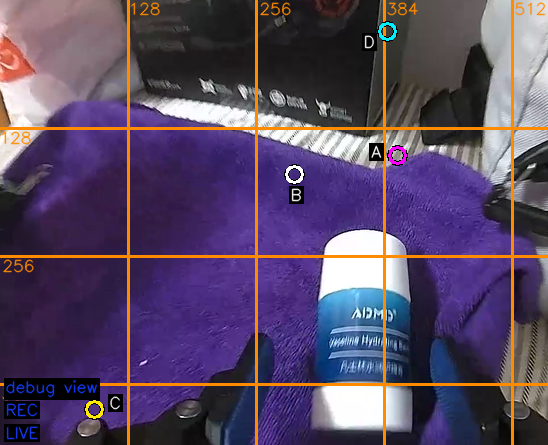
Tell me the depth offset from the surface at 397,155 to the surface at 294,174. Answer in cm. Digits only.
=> -4.7
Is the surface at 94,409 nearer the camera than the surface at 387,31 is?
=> yes
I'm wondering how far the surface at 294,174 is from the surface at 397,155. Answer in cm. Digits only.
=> 8.7
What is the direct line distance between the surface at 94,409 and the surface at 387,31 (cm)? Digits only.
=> 25.8
